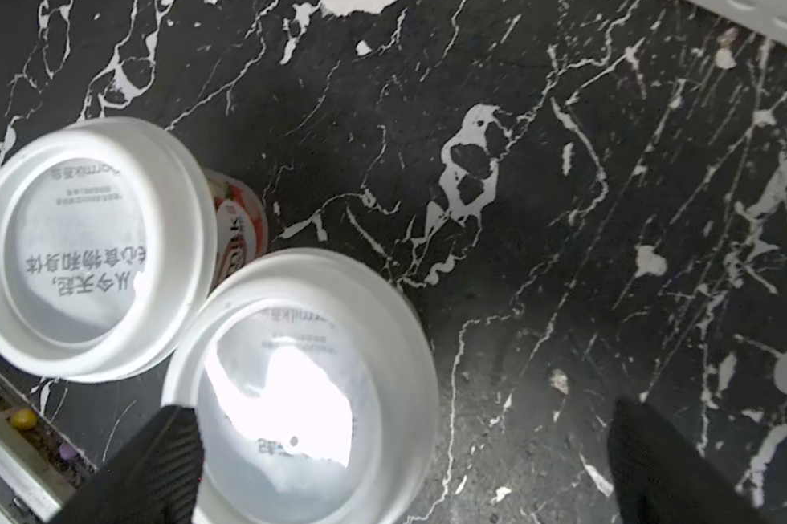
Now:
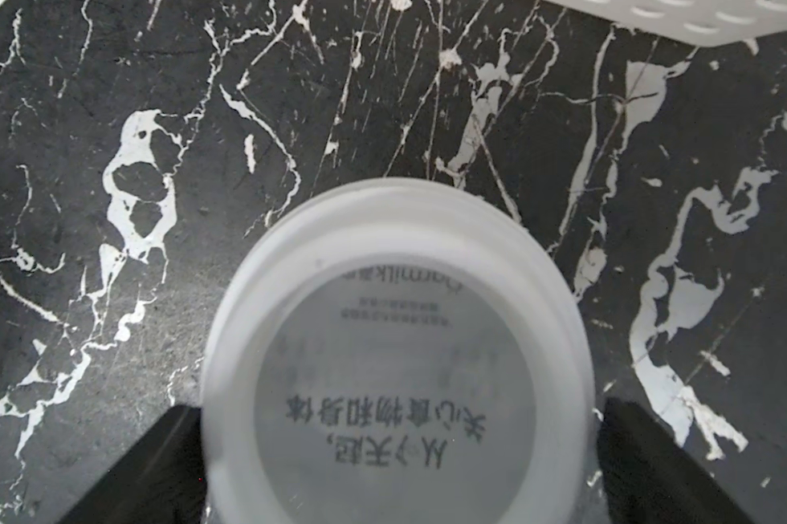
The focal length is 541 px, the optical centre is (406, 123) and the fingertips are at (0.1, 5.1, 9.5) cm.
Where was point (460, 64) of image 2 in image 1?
[773, 125]
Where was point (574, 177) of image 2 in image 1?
out of view
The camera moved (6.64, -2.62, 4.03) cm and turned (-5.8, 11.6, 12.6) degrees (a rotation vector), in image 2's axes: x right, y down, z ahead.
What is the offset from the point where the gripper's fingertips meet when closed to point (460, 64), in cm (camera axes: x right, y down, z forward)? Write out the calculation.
In image 1: (773, 125)
Lens distortion: small
With the camera's turn undone = (773, 125) rotated by (5.8, -11.6, -12.6) degrees = (621, 11)
Parallax in x = 621 − 460 = 161 px
Pixels from centre = 621 − 406 = 215 px
Depth = (focal length × move right − pixels from centre × move ahead) / parallax = (541 × 6.64 − 215 × 4.03) / 161 = (3592.24 − 866.45) / 161 = 2725.79 / 161 = 16.9 cm
Right of the camera = (x − centre x) × depth / focal length = (460 − 406) × 16.9 / 541 = 1.7 cm
Down from the camera = (y − centre y) × depth / focal length = (64 − 123) × 16.9 / 541 = -1.8 cm
From the fingertips = (right, down, depth) − fingertips = (1.7, -1.8, 16.9) − (0.1, 5.1, 9.5) = (1.6, -6.9, 7.4) cm
Between the fingers? no
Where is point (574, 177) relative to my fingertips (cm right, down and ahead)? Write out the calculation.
In image 1: out of view, so can't triangulate
Depth ≈ 16.7 cm
Right of the camera = (x − centre x) × depth / focal length = (574 − 406) × 16.7 / 541 = 5.2 cm
Down from the camera = (y − centre y) × depth / focal length = (177 − 123) × 16.7 / 541 = 1.7 cm
From the fingertips = (right, down, depth) − fingertips = (5.2, 1.7, 16.7) − (0.1, 5.1, 9.5) = (5.1, -3.4, 7.2) cm
Between the fingers? no
